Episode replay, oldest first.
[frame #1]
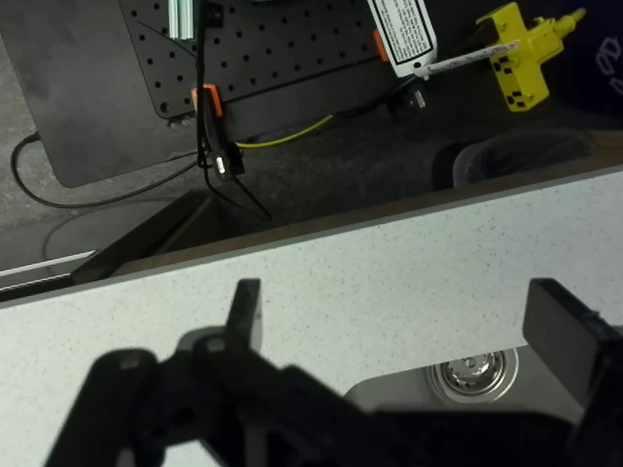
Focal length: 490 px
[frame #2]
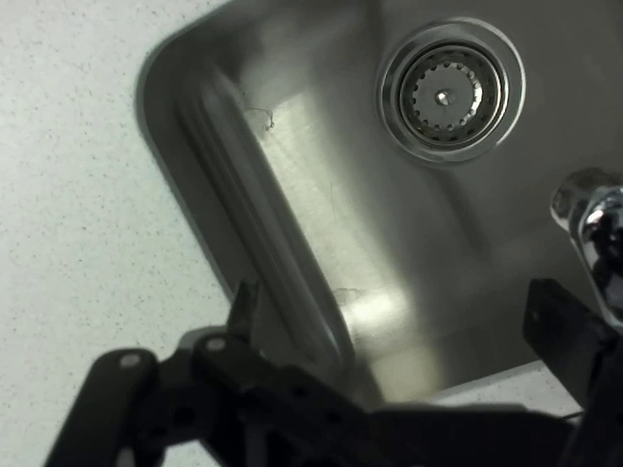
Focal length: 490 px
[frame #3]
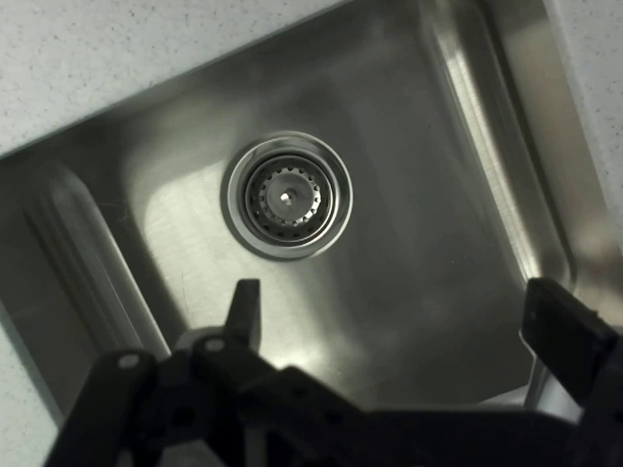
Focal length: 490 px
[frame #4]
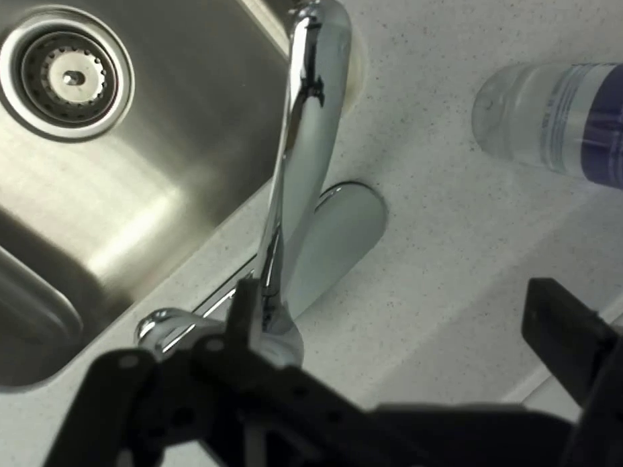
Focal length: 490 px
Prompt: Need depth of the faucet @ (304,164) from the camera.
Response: 23.7 centimetres.

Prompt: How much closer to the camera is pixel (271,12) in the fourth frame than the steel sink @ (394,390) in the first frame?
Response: 22.8 centimetres.

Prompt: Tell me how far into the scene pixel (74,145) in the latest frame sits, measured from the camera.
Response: 46.7 centimetres.

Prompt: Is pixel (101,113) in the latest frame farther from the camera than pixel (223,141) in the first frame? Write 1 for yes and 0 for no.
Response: 0

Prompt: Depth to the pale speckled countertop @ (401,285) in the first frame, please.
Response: 47.8 centimetres.

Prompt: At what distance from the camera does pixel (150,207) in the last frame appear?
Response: 49.6 centimetres.

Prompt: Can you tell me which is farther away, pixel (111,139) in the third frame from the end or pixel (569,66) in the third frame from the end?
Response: Pixel (569,66) in the third frame from the end.

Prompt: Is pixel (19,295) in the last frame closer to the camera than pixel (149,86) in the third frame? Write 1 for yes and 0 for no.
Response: 0

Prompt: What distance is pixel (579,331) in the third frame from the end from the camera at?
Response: 13.1 centimetres.

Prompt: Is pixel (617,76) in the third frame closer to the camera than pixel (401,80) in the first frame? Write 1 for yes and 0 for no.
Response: 1

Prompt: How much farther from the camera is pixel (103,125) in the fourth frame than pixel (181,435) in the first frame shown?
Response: 35.5 centimetres.

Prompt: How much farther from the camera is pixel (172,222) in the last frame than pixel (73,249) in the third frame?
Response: 7.7 centimetres.

